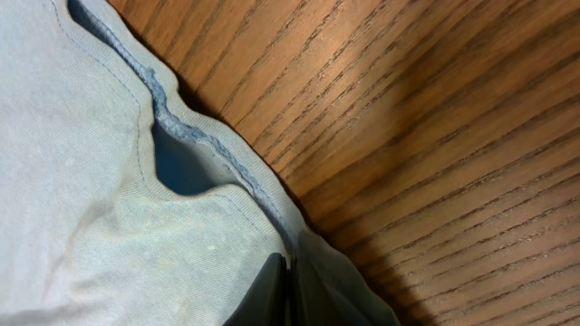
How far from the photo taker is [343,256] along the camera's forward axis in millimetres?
113

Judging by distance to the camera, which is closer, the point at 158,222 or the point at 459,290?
the point at 459,290

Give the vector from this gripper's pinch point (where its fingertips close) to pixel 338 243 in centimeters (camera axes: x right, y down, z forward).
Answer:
(2.0, -0.3, 1.9)

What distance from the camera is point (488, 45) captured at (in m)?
0.080

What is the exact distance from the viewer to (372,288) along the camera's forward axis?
0.378ft

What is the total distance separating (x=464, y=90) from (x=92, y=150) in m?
0.155

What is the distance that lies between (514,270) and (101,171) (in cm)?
17.4

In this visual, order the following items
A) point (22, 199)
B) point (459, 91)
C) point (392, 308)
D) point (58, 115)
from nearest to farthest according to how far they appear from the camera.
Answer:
1. point (459, 91)
2. point (392, 308)
3. point (58, 115)
4. point (22, 199)

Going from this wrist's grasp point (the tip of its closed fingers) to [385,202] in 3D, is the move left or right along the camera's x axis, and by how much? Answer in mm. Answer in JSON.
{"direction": "right", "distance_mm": 35}

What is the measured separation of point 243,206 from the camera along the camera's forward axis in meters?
0.118

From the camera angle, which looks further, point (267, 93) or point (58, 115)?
point (58, 115)

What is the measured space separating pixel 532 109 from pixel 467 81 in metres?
0.019

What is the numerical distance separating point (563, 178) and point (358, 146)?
5.9cm

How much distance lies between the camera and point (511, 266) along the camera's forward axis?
0.097 metres

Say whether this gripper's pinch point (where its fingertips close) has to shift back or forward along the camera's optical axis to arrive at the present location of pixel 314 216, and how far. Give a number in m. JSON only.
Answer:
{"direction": "forward", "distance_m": 0.019}

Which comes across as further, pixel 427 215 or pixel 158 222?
pixel 158 222

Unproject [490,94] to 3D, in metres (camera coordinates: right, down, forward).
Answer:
(0.058, -0.019, 0.084)

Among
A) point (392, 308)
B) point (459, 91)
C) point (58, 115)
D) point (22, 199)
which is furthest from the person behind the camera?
point (22, 199)

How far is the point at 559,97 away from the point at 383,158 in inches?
1.92

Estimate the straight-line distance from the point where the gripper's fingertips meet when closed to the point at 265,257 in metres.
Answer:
0.030

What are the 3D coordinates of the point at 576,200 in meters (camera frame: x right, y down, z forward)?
(0.085, 0.011, 0.086)

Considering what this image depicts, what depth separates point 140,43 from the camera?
115mm

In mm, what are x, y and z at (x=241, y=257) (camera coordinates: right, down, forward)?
(-20, 42, 129)

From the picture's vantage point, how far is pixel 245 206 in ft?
0.386

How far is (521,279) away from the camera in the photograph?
0.097 m

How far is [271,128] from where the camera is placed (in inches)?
4.27

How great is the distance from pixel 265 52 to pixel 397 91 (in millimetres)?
45
